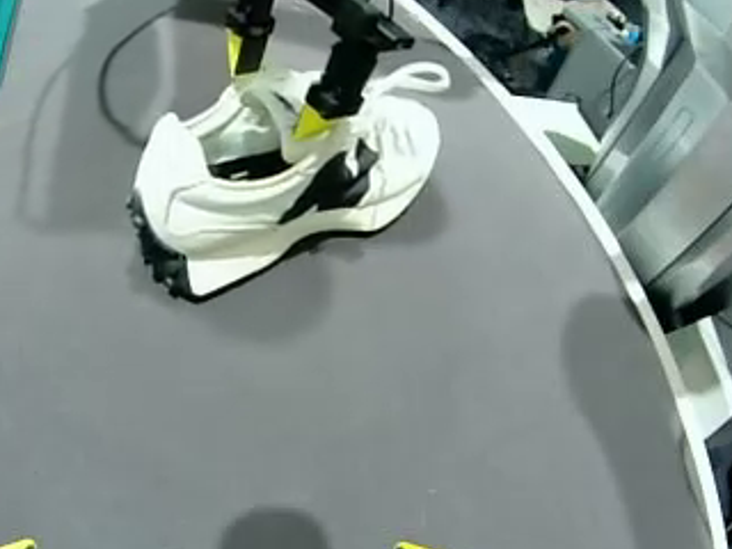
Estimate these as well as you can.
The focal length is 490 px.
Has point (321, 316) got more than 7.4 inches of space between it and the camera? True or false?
true
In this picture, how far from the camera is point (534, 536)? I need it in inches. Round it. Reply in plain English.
The depth of point (534, 536) is 12 inches.
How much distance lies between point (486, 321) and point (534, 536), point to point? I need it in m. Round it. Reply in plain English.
The estimated distance from point (534, 536) to point (486, 321) is 0.17 meters.
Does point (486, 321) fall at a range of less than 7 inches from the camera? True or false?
false
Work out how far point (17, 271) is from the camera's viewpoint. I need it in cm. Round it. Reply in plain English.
The depth of point (17, 271) is 31 centimeters.
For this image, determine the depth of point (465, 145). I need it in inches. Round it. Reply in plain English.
From the viewpoint of this photo, point (465, 145) is 21 inches away.
